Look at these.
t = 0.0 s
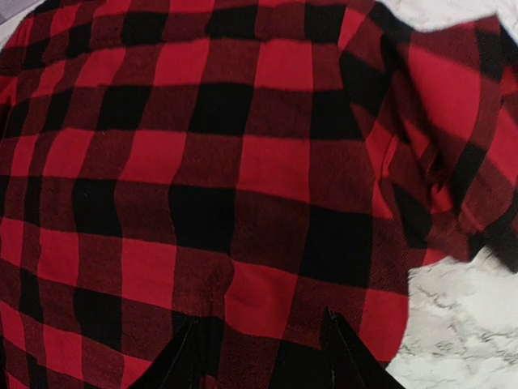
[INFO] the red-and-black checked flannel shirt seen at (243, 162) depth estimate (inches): 7
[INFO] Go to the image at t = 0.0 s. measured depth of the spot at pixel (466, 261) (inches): 5
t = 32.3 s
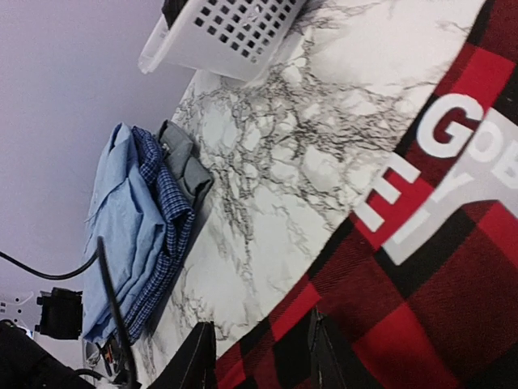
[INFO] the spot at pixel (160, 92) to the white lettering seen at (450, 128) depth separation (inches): 15
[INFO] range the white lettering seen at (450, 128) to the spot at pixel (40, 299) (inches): 21
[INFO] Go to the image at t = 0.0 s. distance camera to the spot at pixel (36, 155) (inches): 8
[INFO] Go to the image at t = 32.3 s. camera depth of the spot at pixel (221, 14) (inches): 8
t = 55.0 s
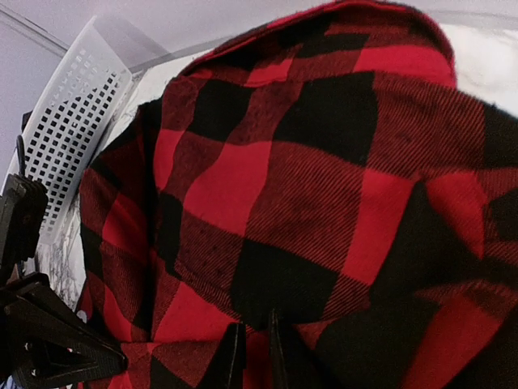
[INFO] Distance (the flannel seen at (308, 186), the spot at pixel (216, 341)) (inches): 3
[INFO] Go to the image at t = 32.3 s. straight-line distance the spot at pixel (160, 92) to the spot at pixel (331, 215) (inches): 18
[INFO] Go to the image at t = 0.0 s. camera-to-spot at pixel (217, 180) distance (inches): 7
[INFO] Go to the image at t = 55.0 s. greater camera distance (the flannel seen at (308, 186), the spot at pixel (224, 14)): spot at pixel (224, 14)
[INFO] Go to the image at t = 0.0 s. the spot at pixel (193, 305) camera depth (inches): 6
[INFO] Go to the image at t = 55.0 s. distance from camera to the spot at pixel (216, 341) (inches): 4
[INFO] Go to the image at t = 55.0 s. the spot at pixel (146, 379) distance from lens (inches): 5
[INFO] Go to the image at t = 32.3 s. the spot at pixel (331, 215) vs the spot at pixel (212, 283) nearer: spot at pixel (331, 215)
